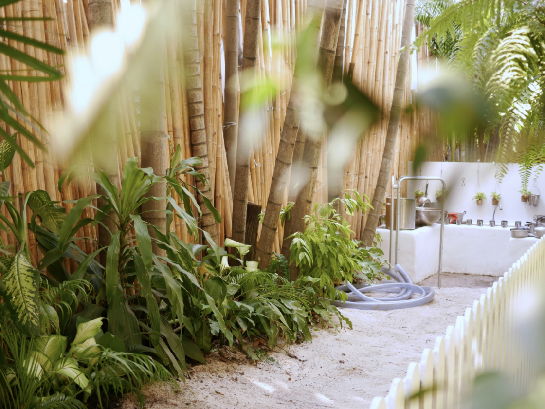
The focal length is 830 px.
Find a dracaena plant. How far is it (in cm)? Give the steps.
Location: (141, 263)
Opposite edges: (103, 171), (182, 370)
Size in the image = √((182 − 103)² + (370 − 171)²) = 214 px
Actual size ≈ 127.1 cm
Distance = focal length × actual size / size in the image = 830 × 127.1 / 214 = 493.0 cm
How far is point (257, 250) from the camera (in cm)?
653.6
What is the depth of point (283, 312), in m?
5.995
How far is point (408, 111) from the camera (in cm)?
185.1
